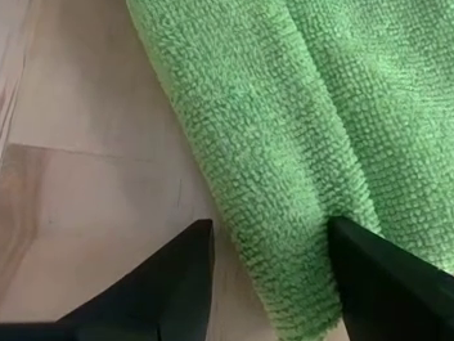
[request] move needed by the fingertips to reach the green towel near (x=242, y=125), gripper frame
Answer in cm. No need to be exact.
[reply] To get to the green towel near (x=242, y=125): 1 centimeter left, 3 centimeters up and 1 centimeter forward.
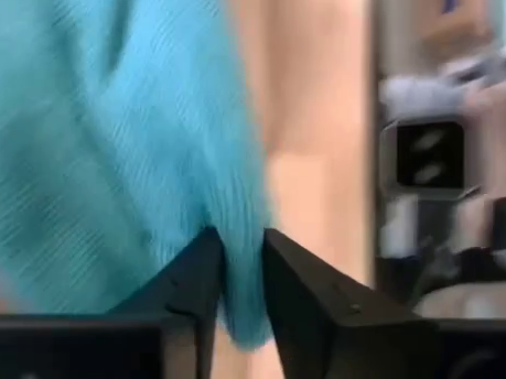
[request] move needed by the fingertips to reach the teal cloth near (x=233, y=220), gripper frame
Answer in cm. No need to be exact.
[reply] To get to the teal cloth near (x=233, y=220): 0 centimeters left, 1 centimeter up and 0 centimeters back.
